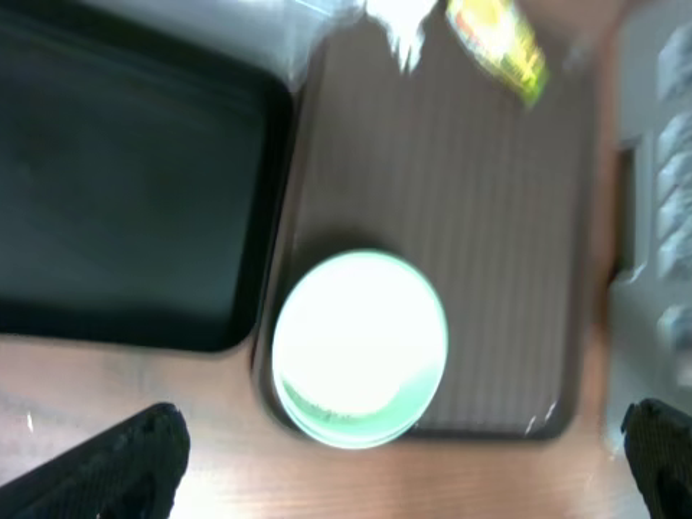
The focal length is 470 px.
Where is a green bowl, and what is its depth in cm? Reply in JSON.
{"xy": [359, 351], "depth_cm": 33.6}
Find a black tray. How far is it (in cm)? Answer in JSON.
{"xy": [116, 130], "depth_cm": 28.7}
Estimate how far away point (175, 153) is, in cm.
30.2
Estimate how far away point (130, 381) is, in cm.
27.8
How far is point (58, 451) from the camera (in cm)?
25.8
